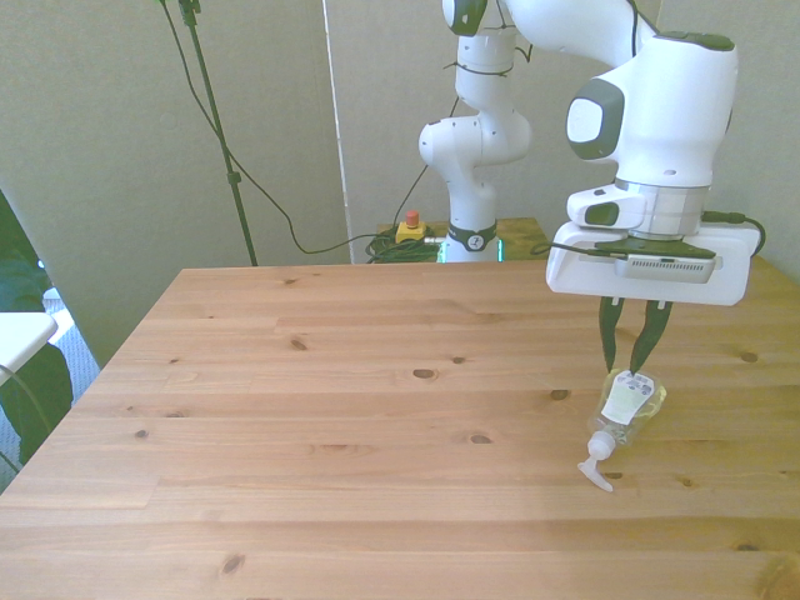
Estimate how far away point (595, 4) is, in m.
0.62
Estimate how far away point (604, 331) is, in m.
0.57
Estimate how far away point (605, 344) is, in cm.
56.9
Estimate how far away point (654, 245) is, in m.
0.50
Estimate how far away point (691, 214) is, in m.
0.47
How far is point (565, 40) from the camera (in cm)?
65.2
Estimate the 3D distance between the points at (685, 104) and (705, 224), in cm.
13.2
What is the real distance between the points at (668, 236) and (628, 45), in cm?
29.1
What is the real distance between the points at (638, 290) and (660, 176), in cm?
12.4
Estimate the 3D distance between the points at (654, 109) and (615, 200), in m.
0.09
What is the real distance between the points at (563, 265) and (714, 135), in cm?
17.8
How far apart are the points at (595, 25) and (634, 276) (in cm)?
34.0
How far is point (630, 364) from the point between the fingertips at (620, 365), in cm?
1.1
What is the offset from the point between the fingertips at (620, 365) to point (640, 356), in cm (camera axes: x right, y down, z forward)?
1.4, -1.3, -2.0
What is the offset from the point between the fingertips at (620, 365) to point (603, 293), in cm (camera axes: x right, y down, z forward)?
-3.4, -8.5, -3.3
